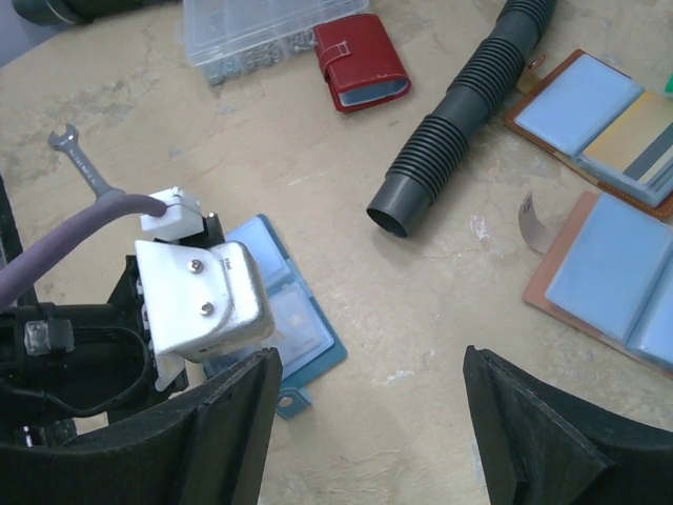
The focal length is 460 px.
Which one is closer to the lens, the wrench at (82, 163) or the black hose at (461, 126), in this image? The black hose.
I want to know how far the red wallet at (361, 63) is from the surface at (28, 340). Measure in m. 0.352m.
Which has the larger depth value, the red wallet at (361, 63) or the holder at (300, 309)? The red wallet.
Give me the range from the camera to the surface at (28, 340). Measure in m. 0.210m.
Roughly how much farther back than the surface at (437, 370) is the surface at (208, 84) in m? 0.214m.
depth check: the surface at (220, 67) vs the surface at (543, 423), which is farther The surface at (220, 67).
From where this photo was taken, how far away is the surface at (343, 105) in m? 0.445m.
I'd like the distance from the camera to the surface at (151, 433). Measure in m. 0.077m.
